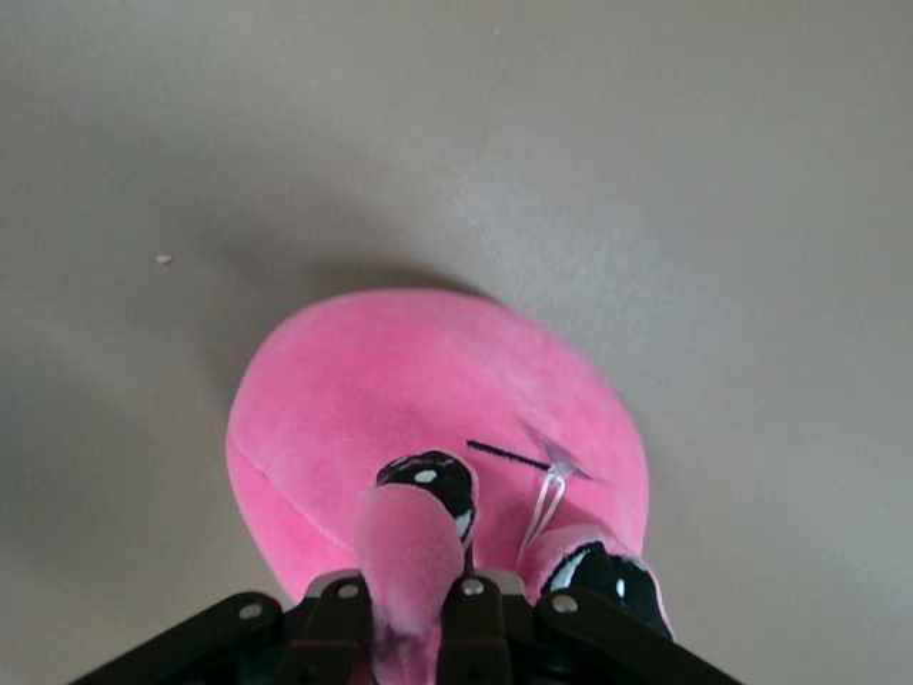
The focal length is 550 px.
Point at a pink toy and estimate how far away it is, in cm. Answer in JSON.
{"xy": [410, 427], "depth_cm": 23.4}
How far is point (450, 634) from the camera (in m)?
0.10
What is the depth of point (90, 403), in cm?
30.1
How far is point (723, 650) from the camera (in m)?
0.35
